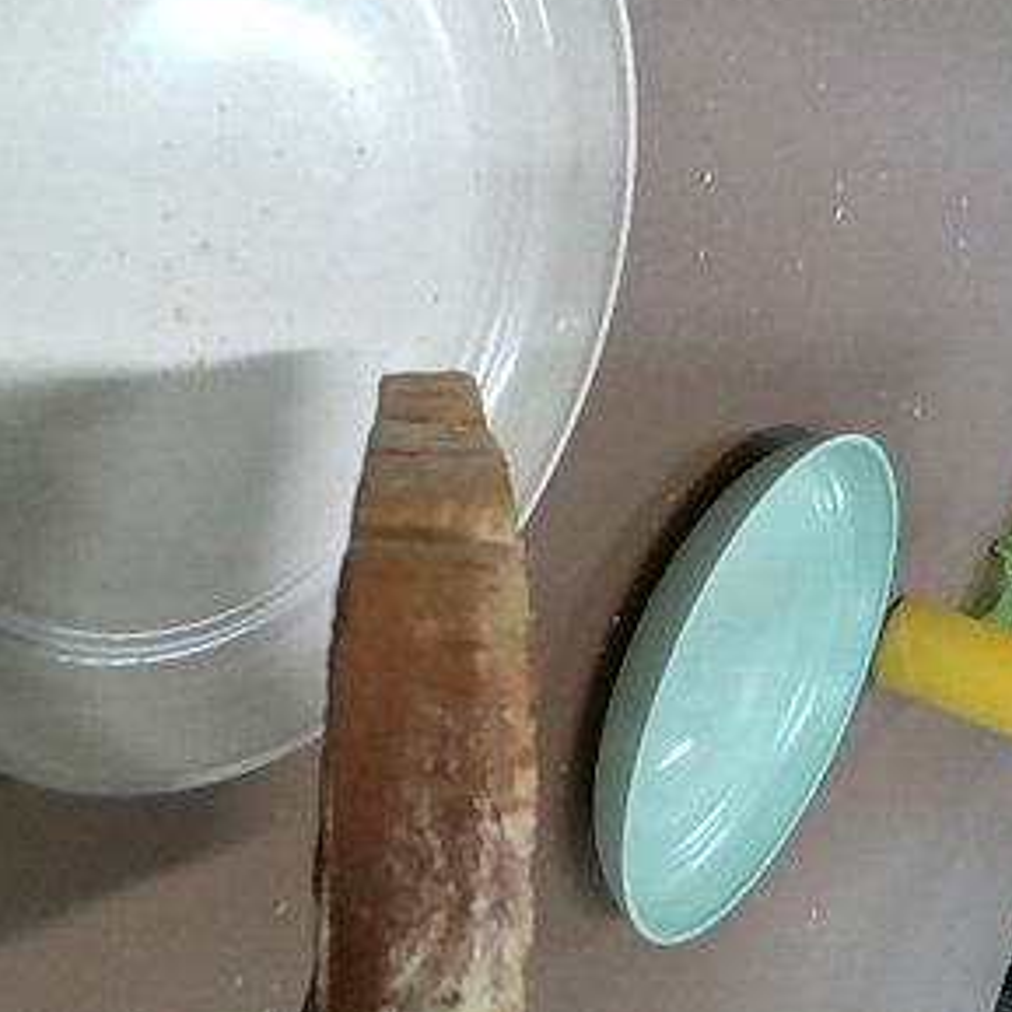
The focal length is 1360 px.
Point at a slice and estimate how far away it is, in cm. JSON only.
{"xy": [428, 744], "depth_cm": 11.4}
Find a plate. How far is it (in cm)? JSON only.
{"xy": [208, 82], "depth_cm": 23.7}
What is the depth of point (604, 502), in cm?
41.5
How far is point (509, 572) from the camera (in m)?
0.128
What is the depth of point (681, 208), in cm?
39.8
